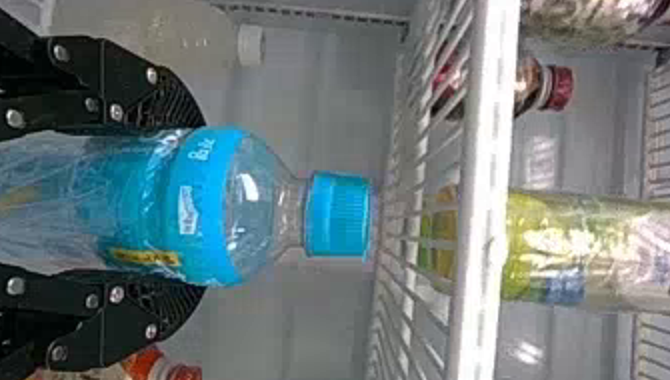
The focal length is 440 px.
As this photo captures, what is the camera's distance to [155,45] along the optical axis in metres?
0.331

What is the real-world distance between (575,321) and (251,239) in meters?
0.461

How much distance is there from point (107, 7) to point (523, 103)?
33.3cm

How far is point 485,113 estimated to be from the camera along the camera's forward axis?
0.470 feet

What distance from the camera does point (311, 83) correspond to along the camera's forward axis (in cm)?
50.2

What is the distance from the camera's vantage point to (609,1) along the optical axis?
20.5 centimetres

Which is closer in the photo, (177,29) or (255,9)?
(177,29)

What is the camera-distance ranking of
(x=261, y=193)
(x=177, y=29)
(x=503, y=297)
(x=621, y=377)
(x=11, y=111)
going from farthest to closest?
(x=621, y=377) > (x=177, y=29) > (x=503, y=297) > (x=261, y=193) > (x=11, y=111)

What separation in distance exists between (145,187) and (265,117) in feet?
1.196

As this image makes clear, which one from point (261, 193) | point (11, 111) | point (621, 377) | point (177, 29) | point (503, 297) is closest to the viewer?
point (11, 111)

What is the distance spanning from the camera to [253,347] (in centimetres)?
48.1

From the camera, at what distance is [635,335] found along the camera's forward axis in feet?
1.467

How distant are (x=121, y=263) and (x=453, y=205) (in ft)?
0.450

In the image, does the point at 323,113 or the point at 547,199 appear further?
the point at 323,113

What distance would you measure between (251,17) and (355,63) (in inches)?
5.00

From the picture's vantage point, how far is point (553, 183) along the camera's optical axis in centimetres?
49.3

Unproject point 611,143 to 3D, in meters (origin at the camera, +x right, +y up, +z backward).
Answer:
(0.320, 0.054, -0.494)

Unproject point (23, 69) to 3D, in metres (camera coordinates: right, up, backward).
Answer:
(-0.080, 0.031, -0.113)

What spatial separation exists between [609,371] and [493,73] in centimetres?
47.9

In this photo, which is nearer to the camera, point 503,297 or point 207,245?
point 207,245

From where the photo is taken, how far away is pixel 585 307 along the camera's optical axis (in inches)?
7.91

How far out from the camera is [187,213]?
0.144 meters

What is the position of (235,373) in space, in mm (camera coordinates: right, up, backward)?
(-111, -204, -480)
